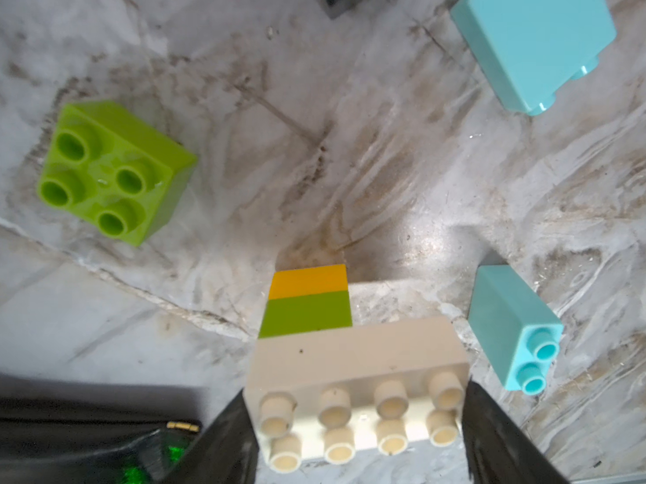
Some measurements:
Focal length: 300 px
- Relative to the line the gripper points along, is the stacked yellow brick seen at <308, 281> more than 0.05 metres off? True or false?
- False.
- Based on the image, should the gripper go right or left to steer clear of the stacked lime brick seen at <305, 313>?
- Right.
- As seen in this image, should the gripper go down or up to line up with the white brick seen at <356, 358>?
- Up.
